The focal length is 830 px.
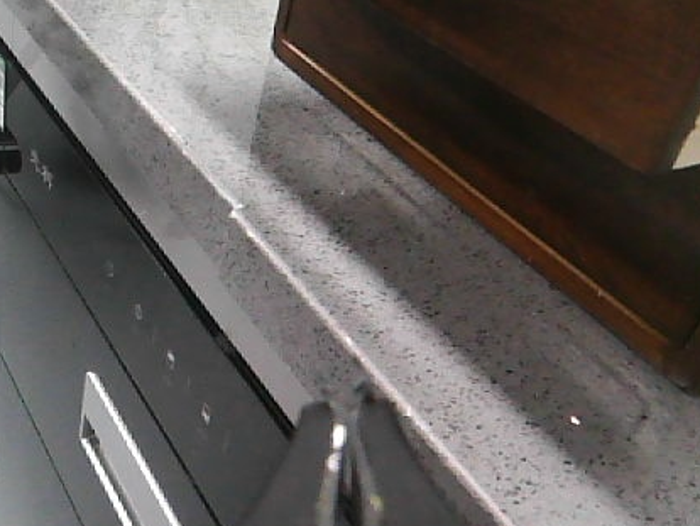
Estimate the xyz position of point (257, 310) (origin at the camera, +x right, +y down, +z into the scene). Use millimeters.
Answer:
(-42, 22, 377)

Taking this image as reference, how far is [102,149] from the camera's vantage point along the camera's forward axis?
1.712 feet

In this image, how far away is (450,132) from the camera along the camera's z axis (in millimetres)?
426

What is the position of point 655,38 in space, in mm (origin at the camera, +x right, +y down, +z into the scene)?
(81, -60, 219)

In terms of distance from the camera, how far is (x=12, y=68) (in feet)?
2.186

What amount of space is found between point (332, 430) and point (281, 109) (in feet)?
1.310

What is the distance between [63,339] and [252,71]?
0.289 m

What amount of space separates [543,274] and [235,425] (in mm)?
180

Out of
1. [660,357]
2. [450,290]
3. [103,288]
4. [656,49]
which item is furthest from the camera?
[103,288]

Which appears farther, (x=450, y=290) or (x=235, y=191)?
(x=235, y=191)

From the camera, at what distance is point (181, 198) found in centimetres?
42.7

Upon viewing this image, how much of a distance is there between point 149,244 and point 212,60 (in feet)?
0.405

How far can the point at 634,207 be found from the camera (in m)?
0.341

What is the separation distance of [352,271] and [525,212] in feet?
0.301

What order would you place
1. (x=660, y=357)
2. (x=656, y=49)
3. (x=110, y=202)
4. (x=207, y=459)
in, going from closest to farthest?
(x=656, y=49), (x=660, y=357), (x=207, y=459), (x=110, y=202)

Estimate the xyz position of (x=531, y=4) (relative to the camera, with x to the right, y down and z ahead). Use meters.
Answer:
(0.055, -0.078, 0.249)

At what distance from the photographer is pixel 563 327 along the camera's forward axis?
14.21 inches

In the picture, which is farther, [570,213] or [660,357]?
[570,213]

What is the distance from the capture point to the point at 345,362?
326 mm

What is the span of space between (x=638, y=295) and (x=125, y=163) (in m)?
0.299

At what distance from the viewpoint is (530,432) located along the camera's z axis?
0.302 m

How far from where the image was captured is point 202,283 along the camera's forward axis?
425mm

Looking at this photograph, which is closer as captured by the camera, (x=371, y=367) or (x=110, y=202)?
(x=371, y=367)
